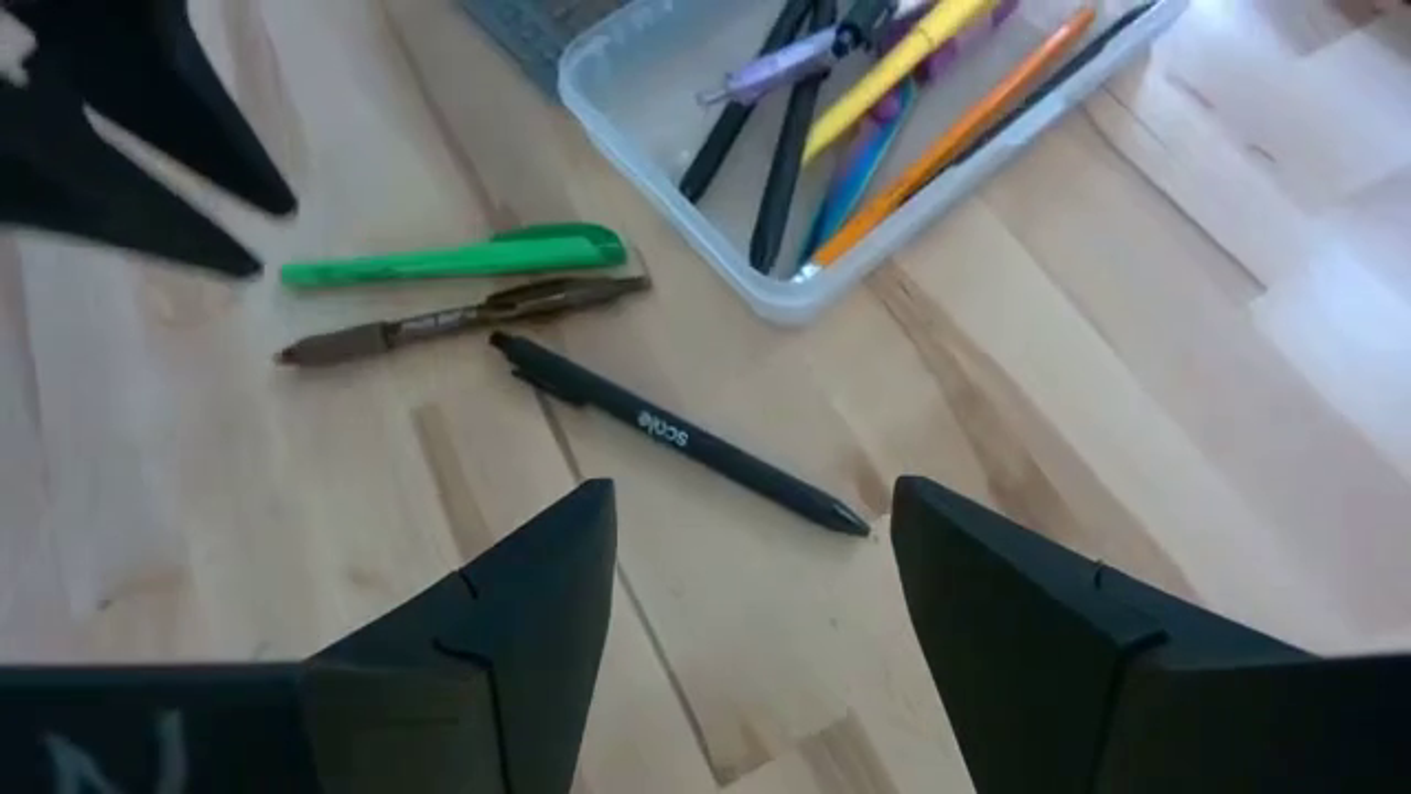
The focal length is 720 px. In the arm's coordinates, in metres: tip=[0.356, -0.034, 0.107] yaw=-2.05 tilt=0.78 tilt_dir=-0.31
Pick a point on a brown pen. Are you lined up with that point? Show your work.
Brown pen: pixel (545, 298)
Going straight down, the gripper lands at: (804, 611)
Gap right in the picture ≈ -0.087 m
Gap up in the picture ≈ 0.110 m
Picture right, in the arm's axes = (cos(yaw), sin(yaw)) = (cos(-2.05), sin(-2.05)) = (-0.461, -0.887)
Picture up, in the arm's axes = (-sin(yaw), cos(yaw)) = (0.887, -0.461)
Move = gap right × picture right + gap up × picture up = -0.087 × (-0.461, -0.887) + 0.110 × (0.887, -0.461) = (0.138, 0.026) m
Target = tip + move = (0.356, -0.034) + (0.138, 0.026) = (0.494, -0.008) m
Distance to move = √(0.138² + 0.026²) = 0.140 m
Lined up (within 0.02 m)? 0.140 ≥ 0.02, so no
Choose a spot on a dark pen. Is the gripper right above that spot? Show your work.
Dark pen: pixel (545, 371)
Going straight down, the gripper lands at: (804, 611)
Gap right in the picture ≈ -0.083 m
Gap up in the picture ≈ 0.080 m
Picture right, in the arm's axes = (cos(yaw), sin(yaw)) = (cos(-2.05), sin(-2.05)) = (-0.461, -0.887)
Picture up, in the arm's axes = (-sin(yaw), cos(yaw)) = (0.887, -0.461)
Move = gap right × picture right + gap up × picture up = -0.083 × (-0.461, -0.887) + 0.080 × (0.887, -0.461) = (0.109, 0.037) m
Target = tip + move = (0.356, -0.034) + (0.109, 0.037) = (0.465, 0.003) m
Distance to move = √(0.109² + 0.037²) = 0.115 m
Lined up (within 0.02 m)? 0.115 ≥ 0.02, so no
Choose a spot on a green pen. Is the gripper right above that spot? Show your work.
Green pen: pixel (556, 245)
Going straight down, the gripper lands at: (804, 611)
Gap right in the picture ≈ -0.082 m
Gap up in the picture ≈ 0.129 m
Picture right, in the arm's axes = (cos(yaw), sin(yaw)) = (cos(-2.05), sin(-2.05)) = (-0.461, -0.887)
Picture up, in the arm's axes = (-sin(yaw), cos(yaw)) = (0.887, -0.461)
Move = gap right × picture right + gap up × picture up = -0.082 × (-0.461, -0.887) + 0.129 × (0.887, -0.461) = (0.152, 0.013) m
Target = tip + move = (0.356, -0.034) + (0.152, 0.013) = (0.508, -0.021) m
Distance to move = √(0.152² + 0.013²) = 0.153 m
Lined up (within 0.02 m)? 0.153 ≥ 0.02, so no
